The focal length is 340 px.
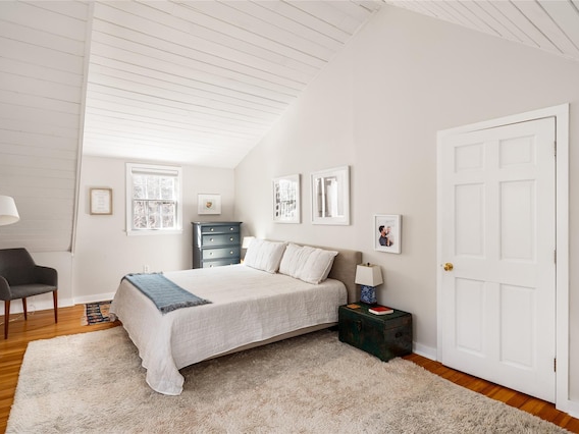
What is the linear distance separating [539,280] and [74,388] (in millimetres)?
3384

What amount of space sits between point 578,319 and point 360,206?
6.44 feet

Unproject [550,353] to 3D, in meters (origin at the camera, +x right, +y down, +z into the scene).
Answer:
(1.75, 0.91, 2.33)

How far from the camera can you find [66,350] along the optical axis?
3.12 m

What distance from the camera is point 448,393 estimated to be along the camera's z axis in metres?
2.43

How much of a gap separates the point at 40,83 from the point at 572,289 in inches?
170

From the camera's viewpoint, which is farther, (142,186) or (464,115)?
(142,186)

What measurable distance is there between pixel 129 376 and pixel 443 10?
3.39m

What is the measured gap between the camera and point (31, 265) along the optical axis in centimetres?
417

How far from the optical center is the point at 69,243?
4601mm

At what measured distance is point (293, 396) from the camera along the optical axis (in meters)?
2.37

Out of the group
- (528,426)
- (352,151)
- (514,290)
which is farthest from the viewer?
(352,151)

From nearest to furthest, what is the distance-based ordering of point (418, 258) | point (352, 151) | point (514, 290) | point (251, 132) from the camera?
point (514, 290) < point (418, 258) < point (352, 151) < point (251, 132)

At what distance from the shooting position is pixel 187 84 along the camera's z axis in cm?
377

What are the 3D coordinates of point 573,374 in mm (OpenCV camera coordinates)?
(1821, 1011, 2236)

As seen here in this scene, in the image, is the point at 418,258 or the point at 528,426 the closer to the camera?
the point at 528,426

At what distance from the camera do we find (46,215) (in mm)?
4113

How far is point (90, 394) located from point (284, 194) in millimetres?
3202

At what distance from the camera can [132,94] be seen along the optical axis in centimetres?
371

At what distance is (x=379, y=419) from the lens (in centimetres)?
211

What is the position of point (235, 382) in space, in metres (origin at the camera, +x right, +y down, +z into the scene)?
(-0.41, 1.26, 2.56)

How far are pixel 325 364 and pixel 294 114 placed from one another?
3.11 metres

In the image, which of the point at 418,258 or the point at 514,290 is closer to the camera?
the point at 514,290
